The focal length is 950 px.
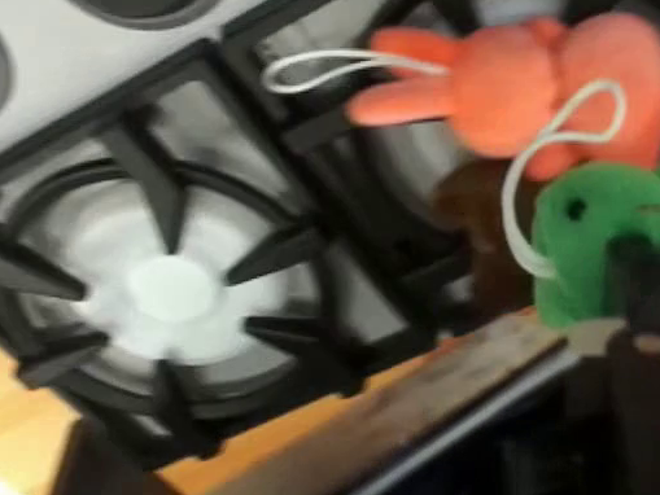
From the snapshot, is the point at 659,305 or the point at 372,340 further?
the point at 372,340

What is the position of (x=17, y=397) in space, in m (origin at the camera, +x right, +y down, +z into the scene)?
(-0.115, 0.056, 0.392)

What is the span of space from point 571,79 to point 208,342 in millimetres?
174

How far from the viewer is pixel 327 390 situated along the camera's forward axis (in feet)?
1.18

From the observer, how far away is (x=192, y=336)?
356 mm

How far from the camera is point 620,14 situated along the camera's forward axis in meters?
0.26

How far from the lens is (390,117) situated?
0.27m

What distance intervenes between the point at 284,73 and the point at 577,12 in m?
0.09

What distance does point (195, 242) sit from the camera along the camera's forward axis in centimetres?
33.4

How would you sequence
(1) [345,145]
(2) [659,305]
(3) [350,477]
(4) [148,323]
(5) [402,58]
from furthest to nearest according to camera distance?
(4) [148,323] → (1) [345,145] → (5) [402,58] → (2) [659,305] → (3) [350,477]

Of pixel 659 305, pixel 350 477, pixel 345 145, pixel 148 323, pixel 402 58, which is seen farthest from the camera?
pixel 148 323

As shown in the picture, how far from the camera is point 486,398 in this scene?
108mm

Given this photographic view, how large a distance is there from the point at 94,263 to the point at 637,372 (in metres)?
0.26

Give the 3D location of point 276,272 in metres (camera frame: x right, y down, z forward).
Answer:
(-0.017, 0.008, 0.332)

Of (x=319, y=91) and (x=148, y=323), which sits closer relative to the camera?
(x=319, y=91)

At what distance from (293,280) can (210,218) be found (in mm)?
36

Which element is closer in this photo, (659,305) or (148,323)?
(659,305)

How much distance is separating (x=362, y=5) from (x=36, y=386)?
181mm

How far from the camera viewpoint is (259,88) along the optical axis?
0.976 feet

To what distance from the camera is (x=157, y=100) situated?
0.31m

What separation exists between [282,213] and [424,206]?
47 mm

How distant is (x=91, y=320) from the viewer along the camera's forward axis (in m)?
0.36

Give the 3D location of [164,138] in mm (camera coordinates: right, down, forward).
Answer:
(-52, -35, 319)
